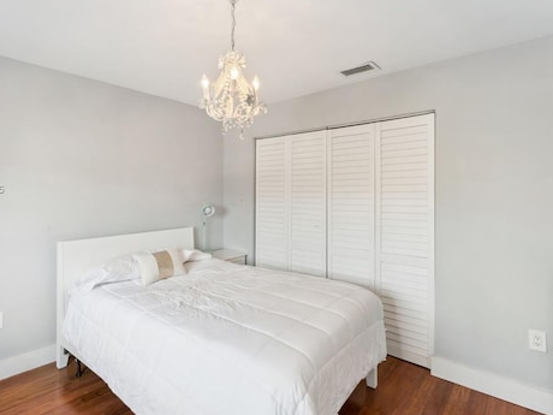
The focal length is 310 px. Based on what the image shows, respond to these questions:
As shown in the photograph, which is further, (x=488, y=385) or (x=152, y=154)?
(x=152, y=154)

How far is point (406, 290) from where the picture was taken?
288cm

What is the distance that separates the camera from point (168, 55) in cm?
224

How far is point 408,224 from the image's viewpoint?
9.34 feet

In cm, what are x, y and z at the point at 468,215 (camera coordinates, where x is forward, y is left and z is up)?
(259, -143, -5)

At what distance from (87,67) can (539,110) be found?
3412mm

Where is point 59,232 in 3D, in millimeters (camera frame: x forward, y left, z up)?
(2454, 1892, -219)

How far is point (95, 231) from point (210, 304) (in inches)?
59.1

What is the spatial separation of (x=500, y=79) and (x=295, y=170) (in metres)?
1.85

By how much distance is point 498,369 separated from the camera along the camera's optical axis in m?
2.52

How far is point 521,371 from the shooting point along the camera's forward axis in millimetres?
2453

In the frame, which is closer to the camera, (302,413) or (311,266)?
(302,413)

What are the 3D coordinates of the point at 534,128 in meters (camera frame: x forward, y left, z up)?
(2.34, -1.73, 0.55)

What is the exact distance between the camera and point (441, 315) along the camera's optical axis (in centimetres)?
272

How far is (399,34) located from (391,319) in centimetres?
230

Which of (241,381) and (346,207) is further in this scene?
(346,207)

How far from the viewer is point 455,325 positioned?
8.76 feet

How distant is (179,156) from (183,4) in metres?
2.06

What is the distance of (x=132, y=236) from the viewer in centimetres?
285

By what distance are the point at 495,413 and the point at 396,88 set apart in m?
2.47

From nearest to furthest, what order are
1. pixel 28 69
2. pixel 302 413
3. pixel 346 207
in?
pixel 302 413
pixel 28 69
pixel 346 207

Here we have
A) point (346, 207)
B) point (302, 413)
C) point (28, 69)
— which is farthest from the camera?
point (346, 207)

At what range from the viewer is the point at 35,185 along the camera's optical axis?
2.29 m
